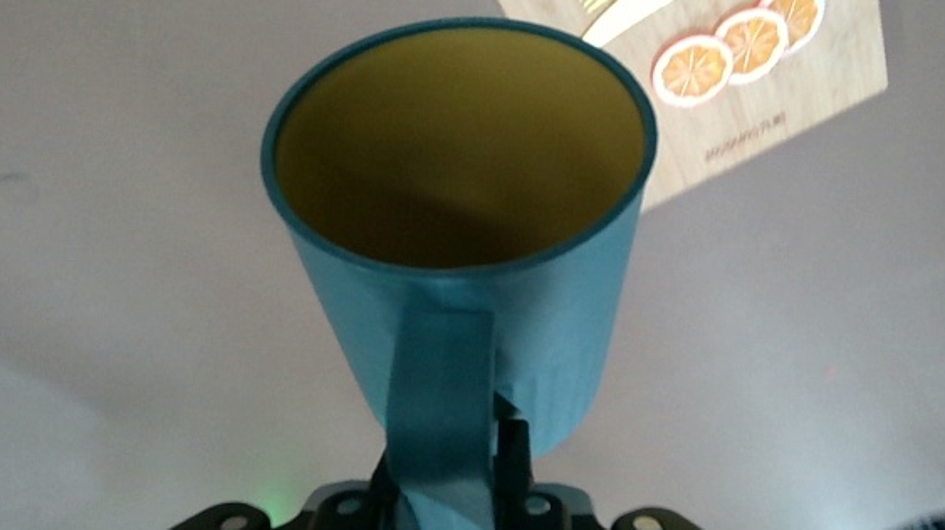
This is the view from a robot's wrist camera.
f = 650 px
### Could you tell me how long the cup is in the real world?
around 11.0 centimeters

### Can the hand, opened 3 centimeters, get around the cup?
no

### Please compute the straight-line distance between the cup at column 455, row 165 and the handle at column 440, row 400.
around 8.9 centimeters

